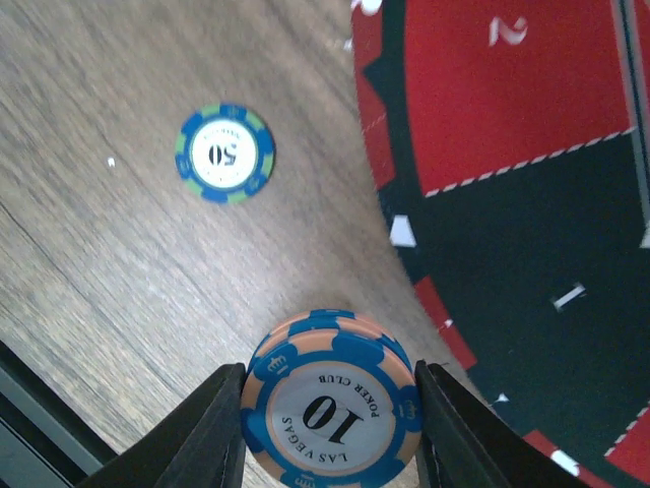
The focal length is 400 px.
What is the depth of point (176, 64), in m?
0.159
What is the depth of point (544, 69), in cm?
15.6
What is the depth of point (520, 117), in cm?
15.8
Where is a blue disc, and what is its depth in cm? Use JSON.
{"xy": [224, 142], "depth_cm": 15.9}
